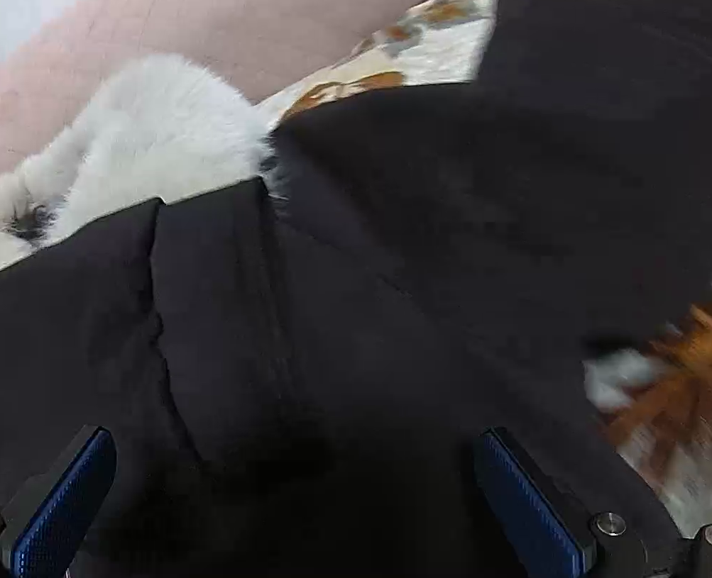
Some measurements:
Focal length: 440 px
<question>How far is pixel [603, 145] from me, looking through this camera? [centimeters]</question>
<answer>Pixel [603, 145] sits about 12.1 centimeters away.</answer>
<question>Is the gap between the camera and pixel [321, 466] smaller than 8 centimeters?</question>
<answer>No</answer>
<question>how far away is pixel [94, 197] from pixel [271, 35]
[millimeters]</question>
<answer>About 266 millimeters apart.</answer>
